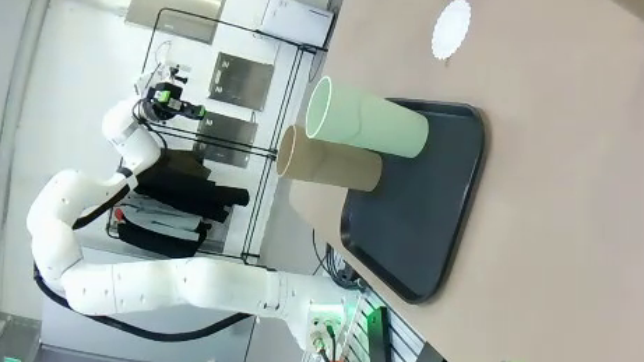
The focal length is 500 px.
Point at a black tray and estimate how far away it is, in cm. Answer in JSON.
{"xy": [400, 228], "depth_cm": 71.9}
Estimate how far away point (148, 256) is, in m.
4.24
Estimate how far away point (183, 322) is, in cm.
448.1
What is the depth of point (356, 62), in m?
1.01
